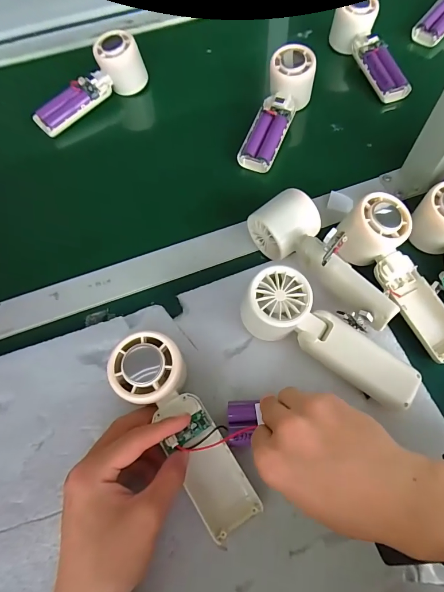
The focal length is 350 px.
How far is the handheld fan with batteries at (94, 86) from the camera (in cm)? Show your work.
Endpoints: (31, 117), (142, 57)
Actual span ≈ 16.7 cm
Apparent span = √((142 - 31)² + (117 - 57)²) = 126 px
Depth = focal length · actual span / apparent span = 350 · 16.7 / 126 = 46.4 cm
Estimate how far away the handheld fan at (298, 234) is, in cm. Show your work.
Endpoints: (274, 196), (381, 330)
Actual span ≈ 16.6 cm
Apparent span = √((381 - 274)² + (330 - 196)²) = 171 px
Depth = focal length · actual span / apparent span = 350 · 16.6 / 171 = 34.0 cm
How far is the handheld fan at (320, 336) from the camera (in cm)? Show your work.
Endpoints: (247, 288), (421, 380)
Actual span ≈ 17.5 cm
Apparent span = √((421 - 247)² + (380 - 288)²) = 197 px
Depth = focal length · actual span / apparent span = 350 · 17.5 / 197 = 31.1 cm
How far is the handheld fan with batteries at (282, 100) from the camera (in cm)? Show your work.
Endpoints: (302, 44), (258, 172)
Actual span ≈ 17.1 cm
Apparent span = √((302 - 258)² + (172 - 44)²) = 135 px
Depth = focal length · actual span / apparent span = 350 · 17.1 / 135 = 44.3 cm
